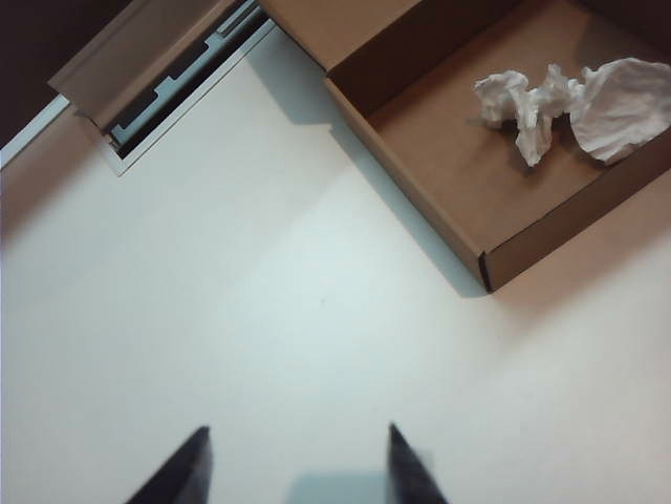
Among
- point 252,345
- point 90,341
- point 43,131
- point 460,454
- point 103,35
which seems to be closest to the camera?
point 460,454

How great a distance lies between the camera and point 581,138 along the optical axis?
30.5cm

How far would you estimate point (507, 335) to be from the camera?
29.4 cm

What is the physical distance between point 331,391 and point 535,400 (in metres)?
0.126

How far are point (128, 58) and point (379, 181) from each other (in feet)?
1.079

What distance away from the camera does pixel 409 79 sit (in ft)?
1.270

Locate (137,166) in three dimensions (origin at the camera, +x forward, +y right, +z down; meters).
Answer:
(0.468, -0.202, -0.085)

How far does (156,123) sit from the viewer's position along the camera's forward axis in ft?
1.588

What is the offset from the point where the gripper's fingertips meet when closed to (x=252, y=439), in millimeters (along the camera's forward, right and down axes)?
(228, -53, 88)

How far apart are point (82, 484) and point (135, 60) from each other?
411 millimetres

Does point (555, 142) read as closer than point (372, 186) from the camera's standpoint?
Yes

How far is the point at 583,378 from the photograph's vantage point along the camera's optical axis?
0.272 metres

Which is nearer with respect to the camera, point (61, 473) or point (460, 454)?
point (460, 454)

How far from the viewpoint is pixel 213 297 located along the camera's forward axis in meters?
0.378

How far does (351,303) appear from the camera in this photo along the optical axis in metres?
0.336

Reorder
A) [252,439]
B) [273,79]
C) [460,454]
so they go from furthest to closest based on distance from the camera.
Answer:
[273,79]
[252,439]
[460,454]

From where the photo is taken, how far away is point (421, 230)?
34.0cm

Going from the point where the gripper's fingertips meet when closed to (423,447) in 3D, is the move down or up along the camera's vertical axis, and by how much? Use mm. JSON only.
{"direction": "down", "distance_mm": 78}

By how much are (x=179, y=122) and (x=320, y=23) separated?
0.602 feet

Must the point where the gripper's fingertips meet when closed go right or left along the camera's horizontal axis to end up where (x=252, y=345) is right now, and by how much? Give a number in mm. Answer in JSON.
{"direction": "left", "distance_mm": 59}

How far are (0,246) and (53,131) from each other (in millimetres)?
140

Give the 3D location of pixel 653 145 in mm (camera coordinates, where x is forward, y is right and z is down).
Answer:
(257, 166, -58)

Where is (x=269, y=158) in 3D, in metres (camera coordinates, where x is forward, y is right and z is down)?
(0.415, -0.065, -0.083)

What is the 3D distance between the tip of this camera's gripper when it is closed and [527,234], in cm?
20.4

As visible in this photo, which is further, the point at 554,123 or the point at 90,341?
the point at 90,341

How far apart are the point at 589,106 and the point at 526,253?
0.341ft

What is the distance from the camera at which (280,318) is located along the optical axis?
1.152 ft
